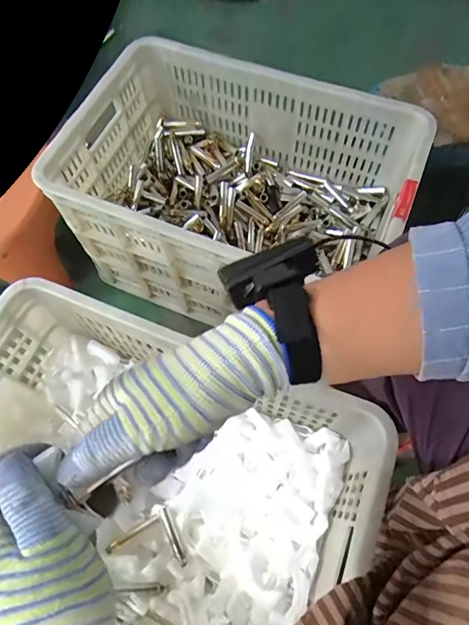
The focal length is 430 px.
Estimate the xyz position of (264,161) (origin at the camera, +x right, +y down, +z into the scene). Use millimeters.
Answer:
(59, -295, 836)

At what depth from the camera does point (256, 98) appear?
2.383ft

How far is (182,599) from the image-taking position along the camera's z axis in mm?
588

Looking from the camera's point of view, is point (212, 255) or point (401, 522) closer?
point (401, 522)

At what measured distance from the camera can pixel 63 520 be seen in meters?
0.250

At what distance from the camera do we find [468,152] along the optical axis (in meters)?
0.768

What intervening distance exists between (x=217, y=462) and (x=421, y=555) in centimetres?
33.5

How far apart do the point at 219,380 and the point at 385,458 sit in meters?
0.309

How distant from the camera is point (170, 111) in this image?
0.831 metres

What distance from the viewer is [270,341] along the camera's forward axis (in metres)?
0.258

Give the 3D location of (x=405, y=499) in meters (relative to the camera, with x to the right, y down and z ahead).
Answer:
(0.169, 0.185, 0.425)

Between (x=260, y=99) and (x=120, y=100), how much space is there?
237mm

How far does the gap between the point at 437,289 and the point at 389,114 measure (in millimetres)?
496

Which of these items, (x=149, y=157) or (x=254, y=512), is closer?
(x=254, y=512)

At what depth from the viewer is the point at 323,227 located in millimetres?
794

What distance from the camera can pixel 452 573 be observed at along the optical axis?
0.347 metres

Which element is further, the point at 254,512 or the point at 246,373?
the point at 254,512

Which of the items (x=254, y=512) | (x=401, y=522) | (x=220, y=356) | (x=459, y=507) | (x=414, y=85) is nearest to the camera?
(x=220, y=356)

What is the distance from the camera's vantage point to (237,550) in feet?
1.994

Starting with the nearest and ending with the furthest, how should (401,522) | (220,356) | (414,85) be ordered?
(220,356)
(401,522)
(414,85)

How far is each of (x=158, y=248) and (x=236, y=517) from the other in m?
0.419

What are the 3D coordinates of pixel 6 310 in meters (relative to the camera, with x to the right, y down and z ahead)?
(-0.293, -0.002, 0.551)

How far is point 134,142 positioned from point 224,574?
735 mm
